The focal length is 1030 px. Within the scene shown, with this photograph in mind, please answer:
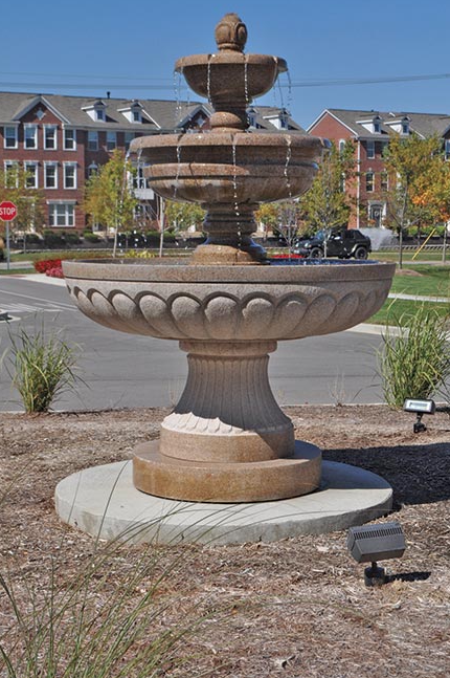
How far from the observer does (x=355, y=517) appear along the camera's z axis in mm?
5749

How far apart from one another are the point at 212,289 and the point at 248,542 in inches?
53.3

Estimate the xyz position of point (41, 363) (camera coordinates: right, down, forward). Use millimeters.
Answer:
(-1649, 216, 9231)

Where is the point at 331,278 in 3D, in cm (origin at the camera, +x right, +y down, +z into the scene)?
(58, -33, 563)

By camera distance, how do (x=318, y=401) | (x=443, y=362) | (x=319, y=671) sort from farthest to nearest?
(x=318, y=401), (x=443, y=362), (x=319, y=671)

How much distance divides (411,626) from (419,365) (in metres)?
5.07

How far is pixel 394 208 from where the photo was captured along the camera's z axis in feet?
130

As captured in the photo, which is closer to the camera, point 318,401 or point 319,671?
point 319,671

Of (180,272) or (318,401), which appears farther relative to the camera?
(318,401)

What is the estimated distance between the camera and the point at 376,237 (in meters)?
64.1

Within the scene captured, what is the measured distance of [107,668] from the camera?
9.33ft

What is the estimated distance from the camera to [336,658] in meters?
3.97

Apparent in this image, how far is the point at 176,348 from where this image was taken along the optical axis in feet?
54.3

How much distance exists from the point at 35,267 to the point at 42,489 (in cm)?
3560

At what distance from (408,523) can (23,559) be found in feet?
7.11

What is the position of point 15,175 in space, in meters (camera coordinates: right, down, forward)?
(-12.84, -9.99, 62.94)

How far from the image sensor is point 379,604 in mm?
4605

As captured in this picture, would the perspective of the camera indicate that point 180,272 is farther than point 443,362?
No

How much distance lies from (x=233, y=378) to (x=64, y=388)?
21.7 ft

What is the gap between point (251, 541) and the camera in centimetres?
547

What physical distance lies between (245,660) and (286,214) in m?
44.8

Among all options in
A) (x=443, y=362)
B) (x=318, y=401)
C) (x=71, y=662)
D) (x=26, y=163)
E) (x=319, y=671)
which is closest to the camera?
(x=71, y=662)

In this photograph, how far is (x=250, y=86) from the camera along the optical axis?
20.9 feet
